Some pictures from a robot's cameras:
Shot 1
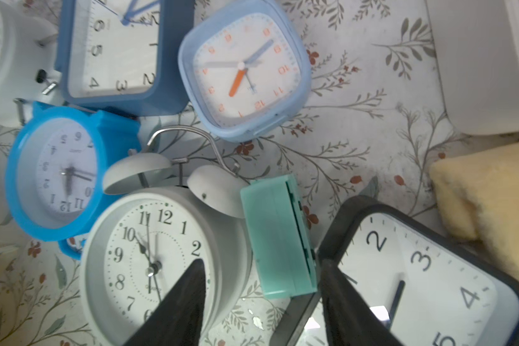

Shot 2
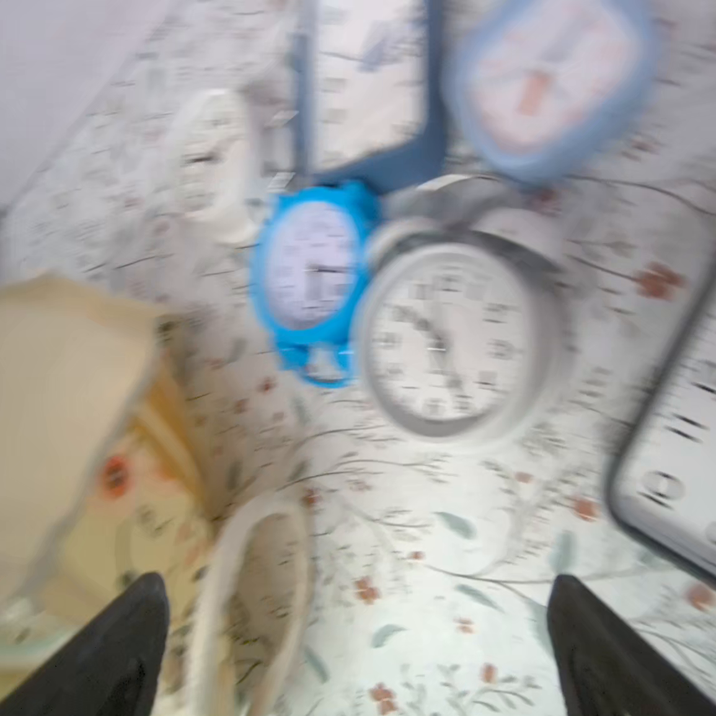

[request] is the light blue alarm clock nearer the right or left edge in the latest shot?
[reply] right
